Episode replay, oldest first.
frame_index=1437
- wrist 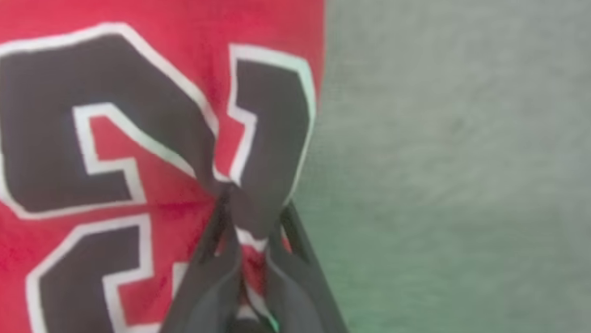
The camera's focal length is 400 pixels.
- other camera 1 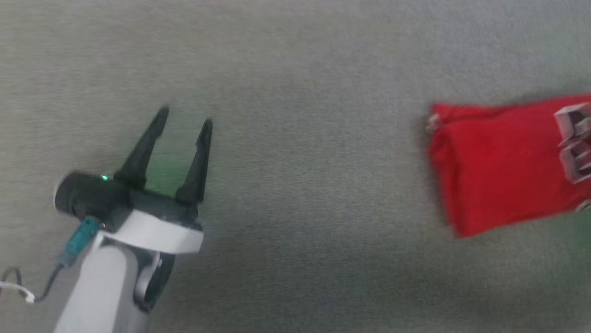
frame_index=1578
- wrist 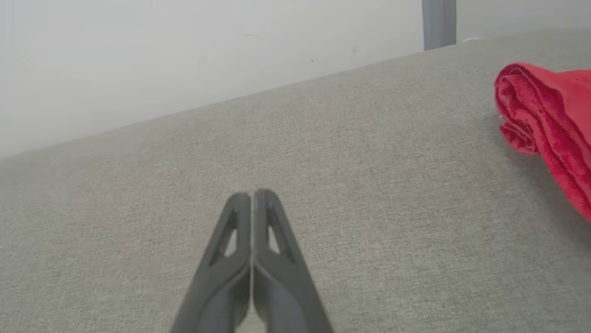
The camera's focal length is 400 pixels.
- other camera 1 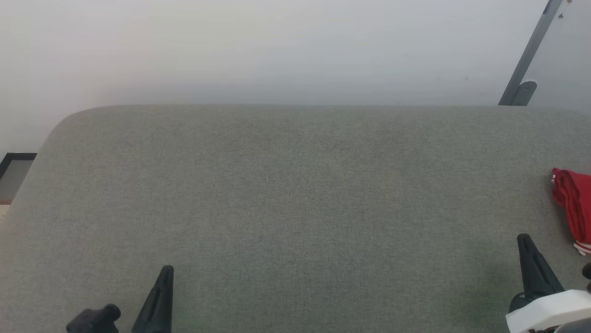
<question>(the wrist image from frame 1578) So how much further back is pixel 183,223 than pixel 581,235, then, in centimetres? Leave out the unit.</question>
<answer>6.5</answer>
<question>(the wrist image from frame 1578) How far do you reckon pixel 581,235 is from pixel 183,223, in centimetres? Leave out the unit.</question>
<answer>24.7</answer>
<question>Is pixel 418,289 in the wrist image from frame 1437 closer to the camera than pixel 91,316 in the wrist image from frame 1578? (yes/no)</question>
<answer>Yes</answer>
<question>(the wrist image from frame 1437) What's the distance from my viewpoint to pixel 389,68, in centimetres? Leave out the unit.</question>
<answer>15.0</answer>
